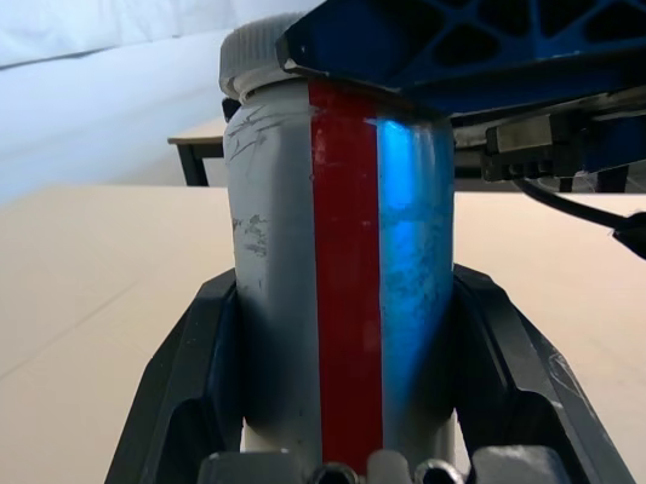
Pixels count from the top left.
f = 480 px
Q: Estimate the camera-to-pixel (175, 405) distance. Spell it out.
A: seven centimetres
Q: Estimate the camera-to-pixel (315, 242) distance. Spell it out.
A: nine centimetres
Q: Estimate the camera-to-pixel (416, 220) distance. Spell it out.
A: nine centimetres
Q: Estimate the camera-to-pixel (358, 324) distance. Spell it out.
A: nine centimetres
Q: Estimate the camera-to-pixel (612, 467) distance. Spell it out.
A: six centimetres
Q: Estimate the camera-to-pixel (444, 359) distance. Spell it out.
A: ten centimetres
